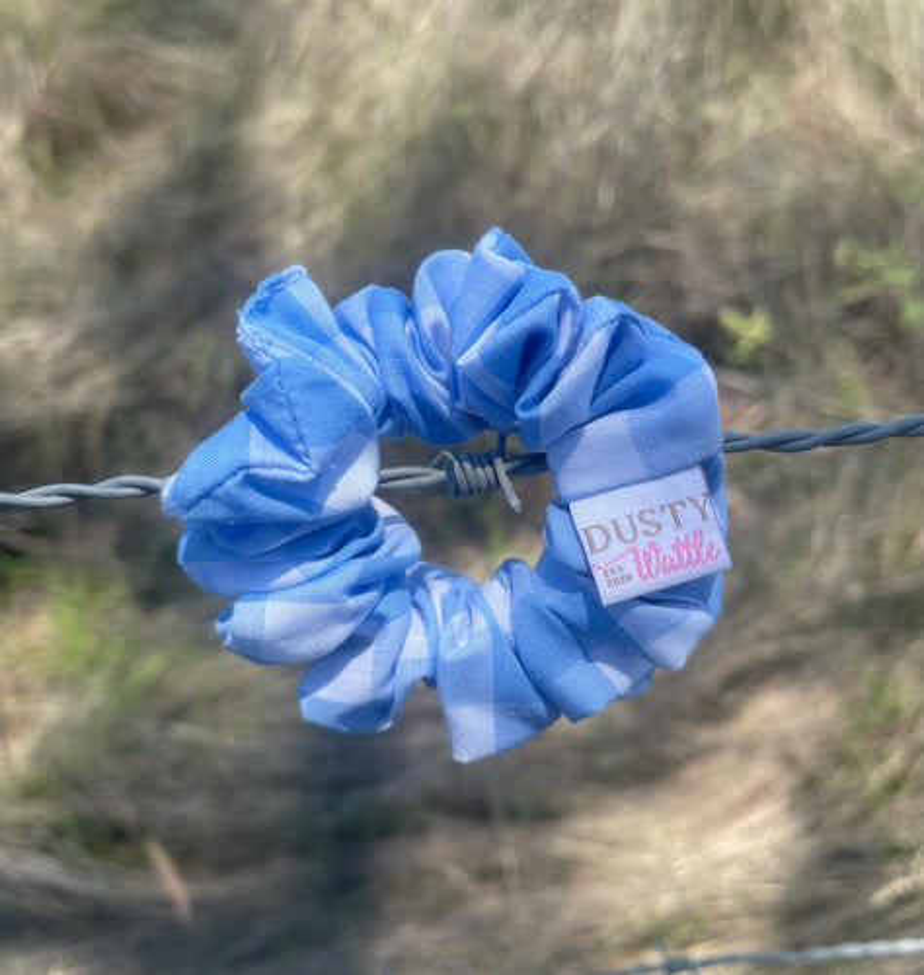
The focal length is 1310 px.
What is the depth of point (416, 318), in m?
0.25
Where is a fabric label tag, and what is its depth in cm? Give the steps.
Location: (650, 535)
Edge pixels: (585, 550), (716, 521)
Span in the image = sqrt((716 - 585)^2 + (550 - 521)^2) = 134 px
Real span: about 2.5 cm
Distance = focal length * real span / span in the image = 1310 * 2.5 / 134 = 24.4 cm
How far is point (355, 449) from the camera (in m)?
0.24
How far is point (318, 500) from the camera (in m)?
0.24
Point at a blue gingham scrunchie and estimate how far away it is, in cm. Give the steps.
Location: (371, 558)
Edge pixels: (180, 558), (718, 426)
Span in the image = sqrt((718 - 180)^2 + (558 - 426)^2) = 554 px
Real span: about 10.5 cm
Distance = focal length * real span / span in the image = 1310 * 10.5 / 554 = 24.8 cm
